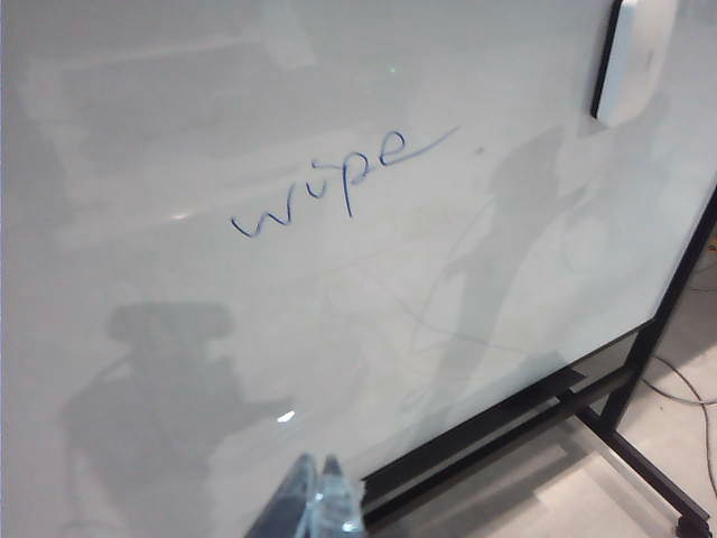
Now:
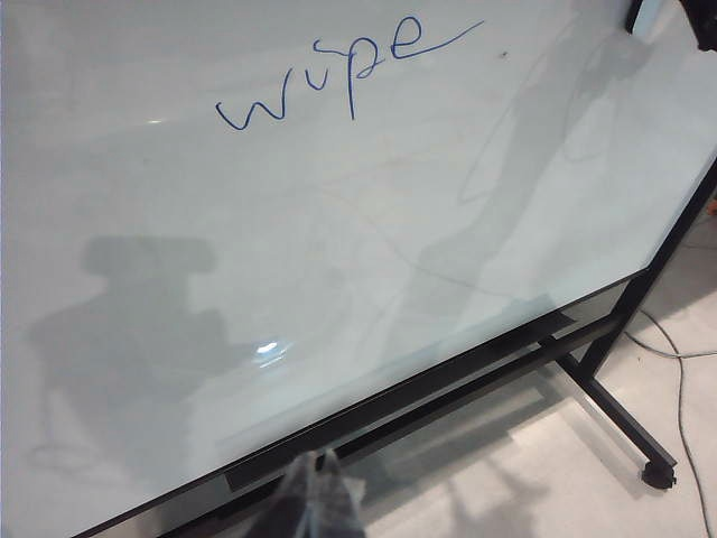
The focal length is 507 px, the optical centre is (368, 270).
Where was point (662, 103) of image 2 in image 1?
[639, 172]
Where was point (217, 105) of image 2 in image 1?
[232, 220]
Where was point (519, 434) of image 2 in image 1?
[545, 494]
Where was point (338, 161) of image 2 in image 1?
[340, 253]
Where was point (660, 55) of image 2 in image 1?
[629, 132]
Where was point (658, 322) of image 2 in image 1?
[676, 368]
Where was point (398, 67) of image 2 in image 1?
[388, 172]
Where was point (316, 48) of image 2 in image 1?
[314, 165]
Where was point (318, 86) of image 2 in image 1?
[318, 195]
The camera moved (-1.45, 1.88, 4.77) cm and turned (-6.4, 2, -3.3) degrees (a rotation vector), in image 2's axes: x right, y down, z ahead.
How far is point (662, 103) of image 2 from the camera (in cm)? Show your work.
Same point in image 1: (639, 172)
Lens distortion: small
Corrected for the turn = (639, 172) rotated by (6.4, -2, 3.3) degrees = (630, 130)
Disparity in x = 630 - 662 = -32 px
Pixels from centre = 630 - 368 = 262 px
Depth = (focal length * move right - pixels from centre * move ahead) / disparity = (507 * (-1.45) - 262 * 4.77) / (-32) = (-735.15 - 1249.74) / (-32) = -1984.89 / (-32) = 62.0 cm
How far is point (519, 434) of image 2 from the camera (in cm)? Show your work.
Same point in image 1: (545, 494)
Lens distortion: small
Corrected for the turn = (545, 494) rotated by (6.4, -2, 3.3) degrees = (508, 436)
Disparity in x = 508 - 519 = -11 px
Pixels from centre = 508 - 368 = 140 px
Depth = (focal length * move right - pixels from centre * move ahead) / disparity = (507 * (-1.45) - 140 * 4.77) / (-11) = (-735.15 - 667.8) / (-11) = -1402.95 / (-11) = 127.5 cm
